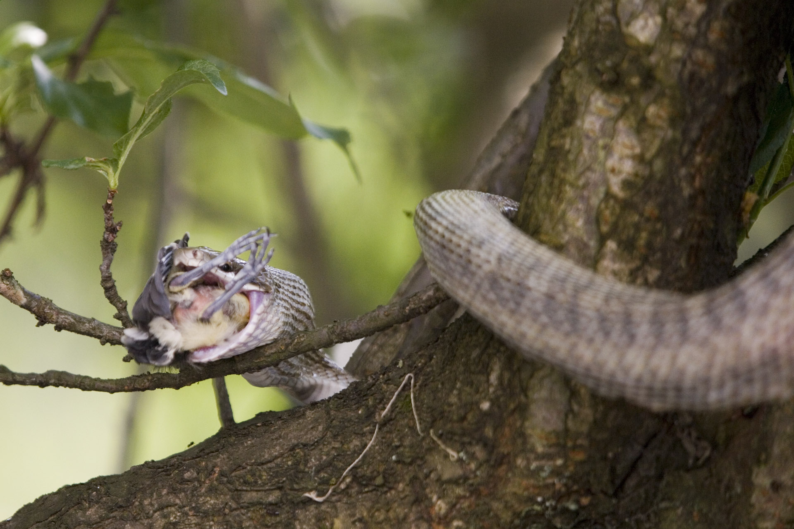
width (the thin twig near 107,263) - 5 mm
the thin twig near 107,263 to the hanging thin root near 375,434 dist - 121 mm
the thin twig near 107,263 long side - 50 mm
